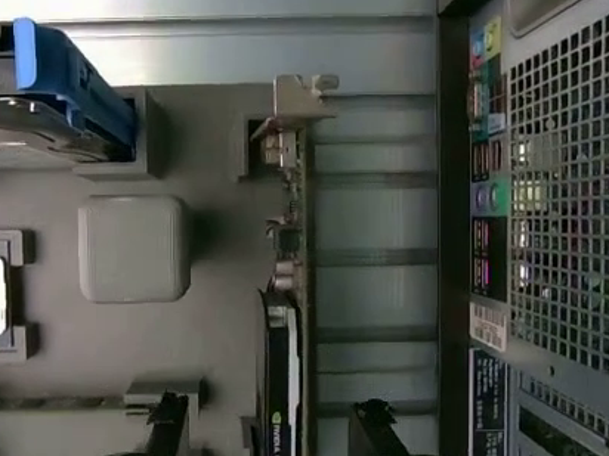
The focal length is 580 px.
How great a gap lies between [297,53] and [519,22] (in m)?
0.104

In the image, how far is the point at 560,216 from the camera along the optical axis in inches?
8.49

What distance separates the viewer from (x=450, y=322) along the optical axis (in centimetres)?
29.5

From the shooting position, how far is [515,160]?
249 mm

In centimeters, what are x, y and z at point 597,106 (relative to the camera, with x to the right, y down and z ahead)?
(9.3, -3.9, 19.7)

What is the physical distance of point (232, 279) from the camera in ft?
0.960

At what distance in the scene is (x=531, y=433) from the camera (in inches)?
10.81

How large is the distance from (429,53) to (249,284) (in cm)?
14.8

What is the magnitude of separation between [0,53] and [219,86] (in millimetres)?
159

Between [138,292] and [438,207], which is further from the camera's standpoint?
[438,207]

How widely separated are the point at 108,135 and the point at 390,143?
14.8 centimetres

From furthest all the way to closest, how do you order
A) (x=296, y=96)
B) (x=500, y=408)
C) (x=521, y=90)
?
(x=500, y=408) > (x=521, y=90) > (x=296, y=96)

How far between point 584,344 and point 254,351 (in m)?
0.151

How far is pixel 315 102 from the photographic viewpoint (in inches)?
6.87

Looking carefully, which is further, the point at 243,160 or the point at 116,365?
the point at 116,365

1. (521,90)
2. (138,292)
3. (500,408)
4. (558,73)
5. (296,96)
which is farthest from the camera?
(500,408)

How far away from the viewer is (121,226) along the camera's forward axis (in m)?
0.149

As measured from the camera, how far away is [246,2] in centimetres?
29.4

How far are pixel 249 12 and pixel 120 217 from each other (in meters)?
0.181

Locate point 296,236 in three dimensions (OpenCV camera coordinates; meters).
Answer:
(-0.004, 0.003, 0.224)

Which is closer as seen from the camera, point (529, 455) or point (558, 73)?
point (558, 73)

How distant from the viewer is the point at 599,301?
0.195m

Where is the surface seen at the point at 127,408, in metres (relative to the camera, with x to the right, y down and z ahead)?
(-0.083, 0.085, 0.264)
